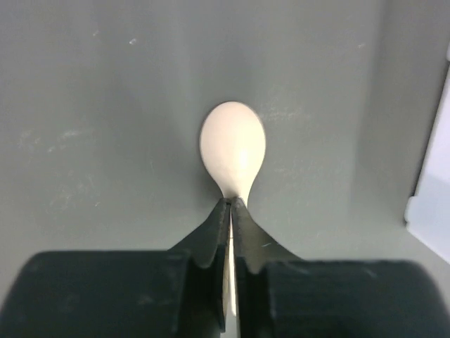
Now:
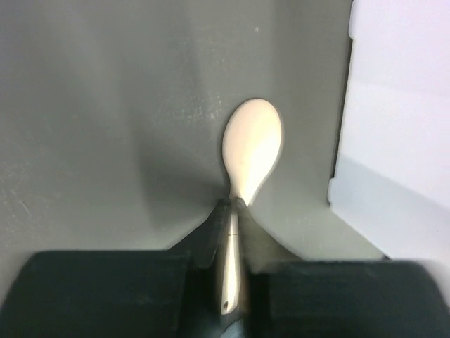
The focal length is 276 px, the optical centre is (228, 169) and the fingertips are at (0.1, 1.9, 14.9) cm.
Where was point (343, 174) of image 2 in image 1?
[426, 192]
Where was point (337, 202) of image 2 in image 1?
[414, 221]
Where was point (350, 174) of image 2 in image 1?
[433, 192]
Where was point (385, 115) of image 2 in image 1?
out of view
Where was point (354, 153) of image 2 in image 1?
[441, 171]
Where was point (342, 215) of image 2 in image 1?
[419, 235]
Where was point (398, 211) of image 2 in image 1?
out of view
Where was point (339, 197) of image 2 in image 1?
[418, 216]
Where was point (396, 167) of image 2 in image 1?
out of view
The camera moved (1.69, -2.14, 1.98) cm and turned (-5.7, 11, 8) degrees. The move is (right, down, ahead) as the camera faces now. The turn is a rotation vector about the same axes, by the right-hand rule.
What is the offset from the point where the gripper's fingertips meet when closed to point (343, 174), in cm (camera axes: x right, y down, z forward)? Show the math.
Match in image 1: (426, 192)
Lens distortion: small
Corrected for the turn = (426, 192) rotated by (5.7, -11, -8) degrees = (354, 142)
Shift in y = 142 - 174 = -32 px
Pixels from centre = 142 - 169 = -27 px
Depth = (focal length · move down - pixels from centre · move ahead) / shift = (276 · (-2.14) - (-27) · 1.98) / (-32) = (-590.64 - (-53.46)) / (-32) = -537.18 / (-32) = 16.8 cm
Right of the camera = (x - centre x) · depth / focal length = (343 - 228) · 16.8 / 276 = 7.0 cm
Down from the camera = (y - centre y) · depth / focal length = (174 - 169) · 16.8 / 276 = 0.3 cm
From the fingertips = (right, down, depth) - fingertips = (7.0, 0.3, 16.8) - (0.1, 1.9, 14.9) = (6.9, -1.6, 1.9) cm
If I closed now, would that point be between the fingertips? no
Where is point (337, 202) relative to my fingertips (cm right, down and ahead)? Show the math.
Match in image 1: (414, 221)
Lens distortion: small
Corrected for the turn = (414, 221) rotated by (5.7, -11, -8) degrees = (347, 169)
Shift in y = 169 - 202 = -33 px
Pixels from centre = 169 - 169 = 0 px
Depth = (focal length · move down - pixels from centre · move ahead) / shift = (276 · (-2.14) - 0 · 1.98) / (-33) = (-590.64 - 0) / (-33) = -590.64 / (-33) = 17.9 cm
Right of the camera = (x - centre x) · depth / focal length = (337 - 228) · 17.9 / 276 = 7.1 cm
Down from the camera = (y - centre y) · depth / focal length = (202 - 169) · 17.9 / 276 = 2.1 cm
From the fingertips = (right, down, depth) - fingertips = (7.1, 2.1, 17.9) - (0.1, 1.9, 14.9) = (7.0, 0.2, 3.0) cm
If I closed now, would that point be between the fingertips? no
